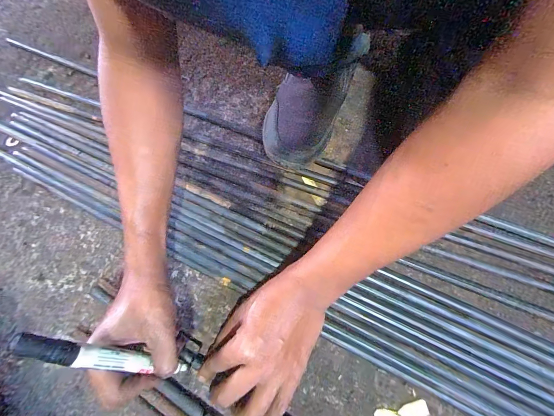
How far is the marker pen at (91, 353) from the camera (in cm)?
24.7
